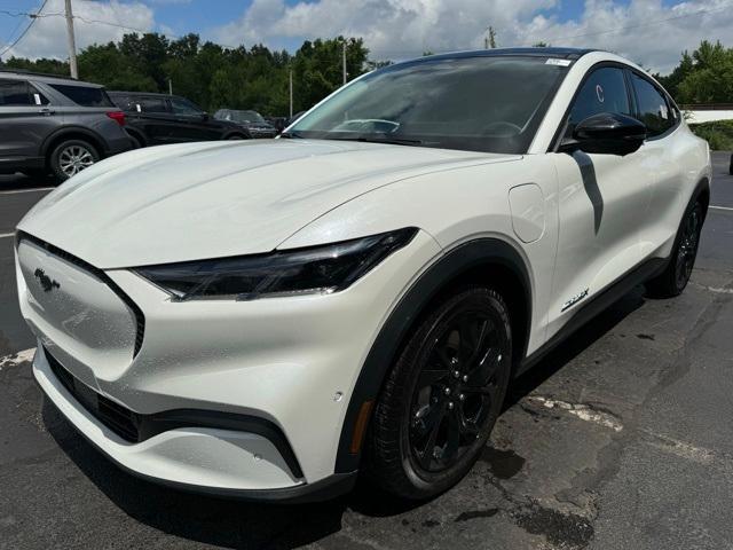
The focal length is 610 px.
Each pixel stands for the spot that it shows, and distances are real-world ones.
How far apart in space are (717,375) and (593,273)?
3.42 feet

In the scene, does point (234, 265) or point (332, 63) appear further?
point (332, 63)

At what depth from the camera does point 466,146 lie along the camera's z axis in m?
2.59

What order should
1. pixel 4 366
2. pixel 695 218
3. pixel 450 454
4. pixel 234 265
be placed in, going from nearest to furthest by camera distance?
pixel 234 265
pixel 450 454
pixel 4 366
pixel 695 218

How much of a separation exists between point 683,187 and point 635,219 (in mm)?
963

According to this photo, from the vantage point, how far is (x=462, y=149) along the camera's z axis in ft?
8.39

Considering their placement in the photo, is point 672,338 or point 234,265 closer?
point 234,265

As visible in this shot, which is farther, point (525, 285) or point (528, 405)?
point (528, 405)

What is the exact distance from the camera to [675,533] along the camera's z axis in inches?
78.2

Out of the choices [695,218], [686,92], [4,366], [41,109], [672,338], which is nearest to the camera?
[4,366]

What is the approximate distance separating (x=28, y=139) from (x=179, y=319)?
30.1ft

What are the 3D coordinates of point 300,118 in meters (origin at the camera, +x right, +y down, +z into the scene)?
(-0.40, -0.95, 3.69)

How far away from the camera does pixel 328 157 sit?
234cm

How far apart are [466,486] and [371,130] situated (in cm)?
171

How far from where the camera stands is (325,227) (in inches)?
64.2

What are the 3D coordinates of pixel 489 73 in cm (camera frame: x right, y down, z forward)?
(61, -99, 301)

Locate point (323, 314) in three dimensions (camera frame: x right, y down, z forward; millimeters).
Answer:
(-110, 101, 1555)

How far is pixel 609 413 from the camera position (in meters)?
2.79

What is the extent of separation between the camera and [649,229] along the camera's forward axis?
3453 millimetres

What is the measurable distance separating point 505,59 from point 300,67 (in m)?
62.5

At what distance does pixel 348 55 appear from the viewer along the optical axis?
56.4m

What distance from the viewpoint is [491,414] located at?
230 centimetres

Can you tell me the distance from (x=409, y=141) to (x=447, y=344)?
1.14 metres
